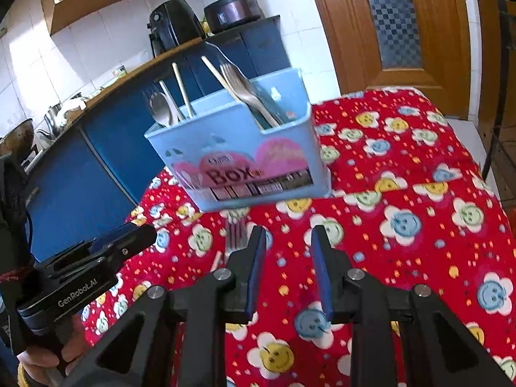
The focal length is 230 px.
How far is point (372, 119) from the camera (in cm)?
34.2
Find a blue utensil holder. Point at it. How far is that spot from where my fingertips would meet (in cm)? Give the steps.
Where the fingertips would meet: pixel (288, 237), depth ≈ 12.9 cm
Blue utensil holder: pixel (226, 163), depth ≈ 22.6 cm
Ahead = object depth - fingertip depth = 22.6 - 12.9 = 9.7 cm
Right of the fingertips ≈ -6.4 cm
Down from the fingertips ≈ -4.9 cm
Total distance = sqrt(ahead^2 + right^2 + down^2) = sqrt(9.7^2 + (-6.4)^2 + (-4.9)^2) = 12.6 cm
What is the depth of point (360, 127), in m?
0.344
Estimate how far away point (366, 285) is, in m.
0.069
